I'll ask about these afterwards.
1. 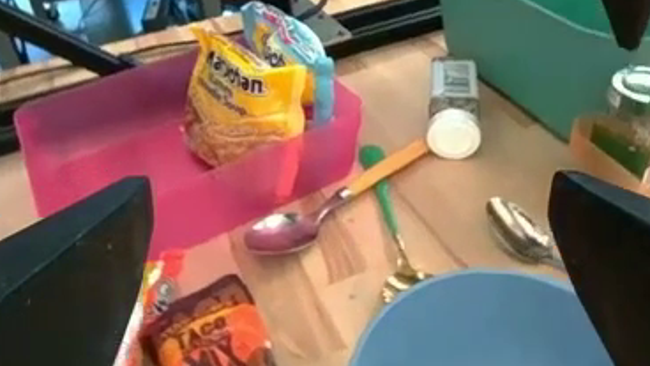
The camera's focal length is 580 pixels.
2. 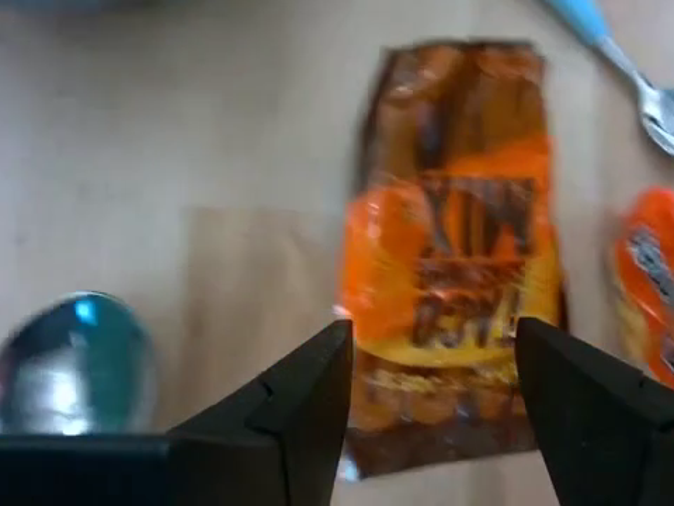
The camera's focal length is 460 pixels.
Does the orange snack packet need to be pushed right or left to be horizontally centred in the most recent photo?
Left.

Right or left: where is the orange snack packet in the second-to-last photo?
Left.

